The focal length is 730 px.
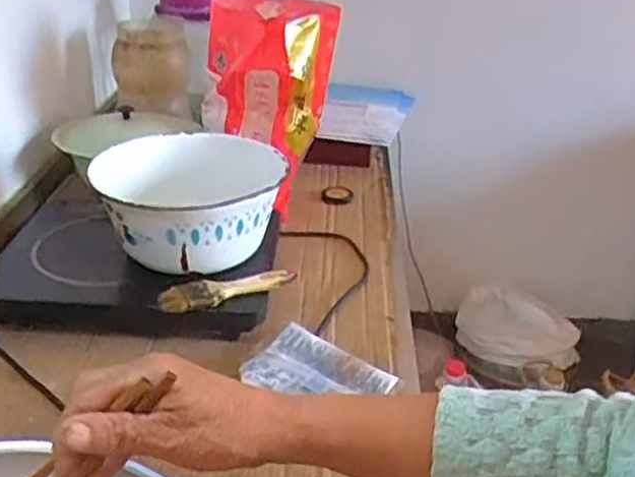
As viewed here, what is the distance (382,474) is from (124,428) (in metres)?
0.143

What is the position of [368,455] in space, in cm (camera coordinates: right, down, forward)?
(2.8, 11.8, 39.7)

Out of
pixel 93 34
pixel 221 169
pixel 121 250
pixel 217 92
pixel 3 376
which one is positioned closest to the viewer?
pixel 3 376

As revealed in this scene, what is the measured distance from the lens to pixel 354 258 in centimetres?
112.9

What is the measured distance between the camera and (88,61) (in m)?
1.559

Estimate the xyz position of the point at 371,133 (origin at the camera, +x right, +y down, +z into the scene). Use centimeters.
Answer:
(12.1, -23.5, 164.9)

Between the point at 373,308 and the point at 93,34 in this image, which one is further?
the point at 93,34

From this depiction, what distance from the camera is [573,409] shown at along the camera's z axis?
38.8 centimetres

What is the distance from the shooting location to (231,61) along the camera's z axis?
124.8 centimetres

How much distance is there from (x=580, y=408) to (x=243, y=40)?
94.1 cm

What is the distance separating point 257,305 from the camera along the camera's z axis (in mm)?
889

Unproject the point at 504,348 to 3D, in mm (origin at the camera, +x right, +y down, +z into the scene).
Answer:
(472, 277, 1851)

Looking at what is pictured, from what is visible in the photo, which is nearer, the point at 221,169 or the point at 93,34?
the point at 221,169

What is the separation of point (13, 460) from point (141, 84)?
42.77 inches

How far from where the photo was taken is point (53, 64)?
1.390 m

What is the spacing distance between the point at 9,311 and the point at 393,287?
0.516 meters

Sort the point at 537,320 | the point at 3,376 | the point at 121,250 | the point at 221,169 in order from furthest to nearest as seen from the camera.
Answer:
the point at 537,320 > the point at 221,169 > the point at 121,250 > the point at 3,376

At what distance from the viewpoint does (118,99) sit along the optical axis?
5.146ft

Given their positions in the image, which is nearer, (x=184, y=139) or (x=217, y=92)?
(x=184, y=139)

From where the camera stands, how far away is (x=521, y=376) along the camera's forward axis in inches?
69.43

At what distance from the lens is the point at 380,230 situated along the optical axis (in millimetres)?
1214

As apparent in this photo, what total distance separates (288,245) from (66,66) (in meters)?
0.644

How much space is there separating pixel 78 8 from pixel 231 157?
2.417 feet
